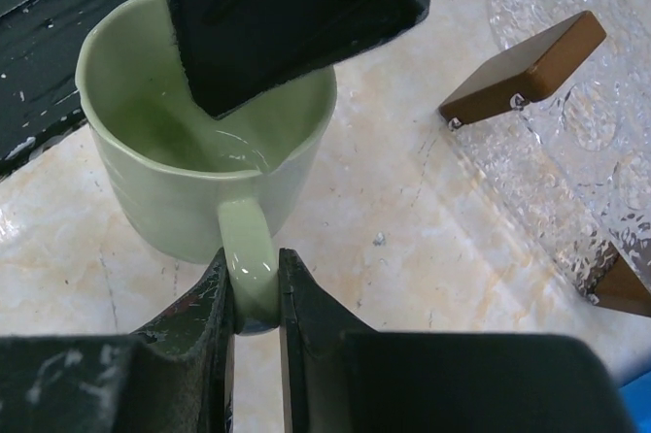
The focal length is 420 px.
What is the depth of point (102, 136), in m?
0.125
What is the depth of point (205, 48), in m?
0.097
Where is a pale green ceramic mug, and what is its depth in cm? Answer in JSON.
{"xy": [206, 175], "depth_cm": 12.4}
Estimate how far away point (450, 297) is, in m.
0.285
